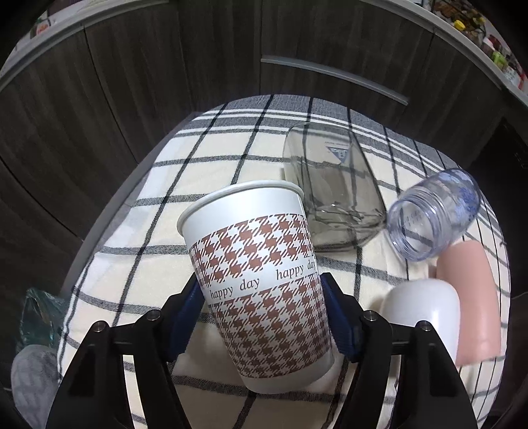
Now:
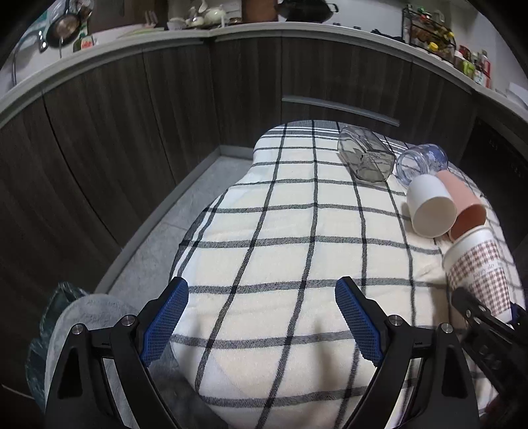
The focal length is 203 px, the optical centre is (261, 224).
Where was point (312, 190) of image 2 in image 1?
hidden
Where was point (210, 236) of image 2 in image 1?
[75, 332]
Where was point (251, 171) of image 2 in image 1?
[126, 220]
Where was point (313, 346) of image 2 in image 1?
out of view
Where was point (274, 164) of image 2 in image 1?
[159, 204]
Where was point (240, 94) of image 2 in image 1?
[212, 54]
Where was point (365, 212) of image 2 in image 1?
hidden
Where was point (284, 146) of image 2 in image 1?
[194, 156]
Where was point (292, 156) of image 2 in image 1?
[195, 183]
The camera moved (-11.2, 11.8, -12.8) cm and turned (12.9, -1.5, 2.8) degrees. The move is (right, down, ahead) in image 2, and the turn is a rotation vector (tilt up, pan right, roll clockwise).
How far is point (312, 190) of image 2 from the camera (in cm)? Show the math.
Match in image 1: hidden, so can't triangulate
Depth by eye ~ 25.9 cm
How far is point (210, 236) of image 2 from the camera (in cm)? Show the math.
Match in image 1: (75, 332)
Lens distortion: too large to triangulate
Depth by eye ~ 21.2 cm
